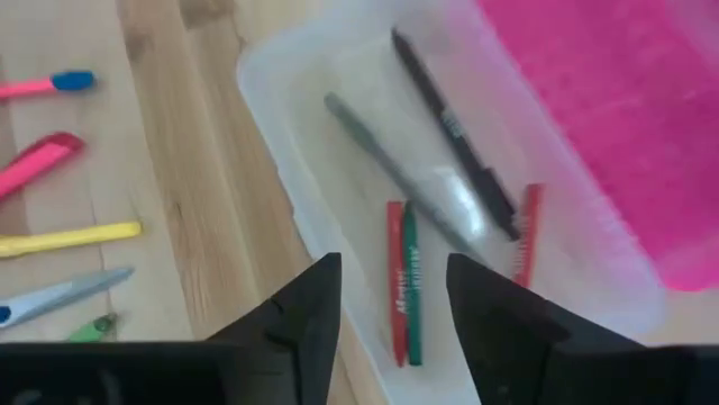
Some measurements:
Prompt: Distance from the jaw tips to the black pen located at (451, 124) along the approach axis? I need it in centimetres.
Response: roughly 12.0 centimetres

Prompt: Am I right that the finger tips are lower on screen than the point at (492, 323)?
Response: no

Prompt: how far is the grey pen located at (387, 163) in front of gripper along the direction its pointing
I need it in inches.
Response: roughly 4.7 inches

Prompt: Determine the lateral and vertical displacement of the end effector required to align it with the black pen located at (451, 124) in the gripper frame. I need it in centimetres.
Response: right by 4.2 centimetres, up by 2.5 centimetres

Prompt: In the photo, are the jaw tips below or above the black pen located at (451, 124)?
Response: below

